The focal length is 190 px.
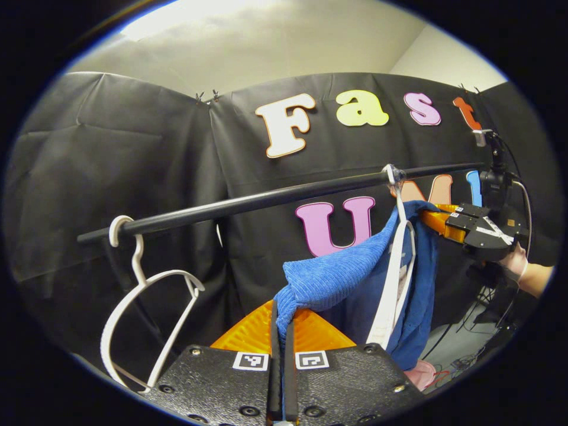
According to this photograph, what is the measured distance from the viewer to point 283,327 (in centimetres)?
9.8

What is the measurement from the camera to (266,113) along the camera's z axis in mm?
714

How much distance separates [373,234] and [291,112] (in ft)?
2.187

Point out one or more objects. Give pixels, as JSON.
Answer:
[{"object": "blue sweater", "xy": [340, 272]}]

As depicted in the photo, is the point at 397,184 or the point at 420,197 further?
the point at 420,197

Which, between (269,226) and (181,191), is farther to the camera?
(269,226)

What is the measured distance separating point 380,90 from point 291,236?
0.878 meters

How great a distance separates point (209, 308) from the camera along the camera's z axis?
592 millimetres

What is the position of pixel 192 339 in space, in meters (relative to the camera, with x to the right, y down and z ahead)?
(-0.317, 0.500, 0.459)

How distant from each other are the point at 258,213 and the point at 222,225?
181mm

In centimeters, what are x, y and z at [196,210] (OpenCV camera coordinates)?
(-8.6, -0.3, 17.1)

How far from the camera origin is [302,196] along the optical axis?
19.5cm

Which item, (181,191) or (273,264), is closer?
(181,191)

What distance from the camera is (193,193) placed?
652 millimetres

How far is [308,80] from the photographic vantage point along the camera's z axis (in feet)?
2.197

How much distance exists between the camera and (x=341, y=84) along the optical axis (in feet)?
2.120

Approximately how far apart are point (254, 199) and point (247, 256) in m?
0.662

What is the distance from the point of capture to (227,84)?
0.771m
